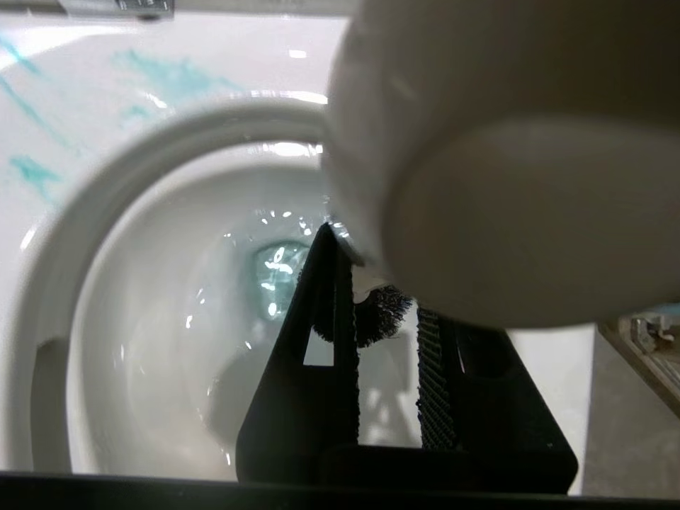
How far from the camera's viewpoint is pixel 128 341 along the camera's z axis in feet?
1.12

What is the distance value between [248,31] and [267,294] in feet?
0.81

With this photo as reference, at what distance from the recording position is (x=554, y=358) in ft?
0.88

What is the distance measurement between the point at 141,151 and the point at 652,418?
0.78 m

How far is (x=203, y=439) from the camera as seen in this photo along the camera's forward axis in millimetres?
377

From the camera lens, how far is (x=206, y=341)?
394mm

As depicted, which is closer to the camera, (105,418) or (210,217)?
(105,418)

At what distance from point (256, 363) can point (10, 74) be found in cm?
28.1

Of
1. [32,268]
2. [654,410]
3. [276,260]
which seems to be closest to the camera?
[32,268]

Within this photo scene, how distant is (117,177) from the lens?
0.27 m

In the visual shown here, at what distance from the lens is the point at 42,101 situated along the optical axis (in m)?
0.25

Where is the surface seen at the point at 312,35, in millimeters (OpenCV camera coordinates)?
(-16, -127, 265)

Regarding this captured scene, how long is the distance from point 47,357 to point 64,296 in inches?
1.50

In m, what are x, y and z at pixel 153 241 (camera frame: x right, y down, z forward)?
(-0.138, -0.010, 0.335)

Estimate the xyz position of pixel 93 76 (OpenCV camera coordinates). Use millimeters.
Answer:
(-137, -99, 252)

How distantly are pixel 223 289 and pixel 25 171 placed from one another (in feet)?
0.62

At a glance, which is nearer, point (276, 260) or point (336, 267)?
point (336, 267)

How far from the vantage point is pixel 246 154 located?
32.4 centimetres

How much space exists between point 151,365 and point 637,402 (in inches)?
27.34

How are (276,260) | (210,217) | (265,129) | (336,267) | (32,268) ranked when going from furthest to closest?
(276,260) > (210,217) > (265,129) > (32,268) > (336,267)

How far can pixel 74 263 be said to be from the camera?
0.915 ft

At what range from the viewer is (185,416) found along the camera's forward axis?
372 mm
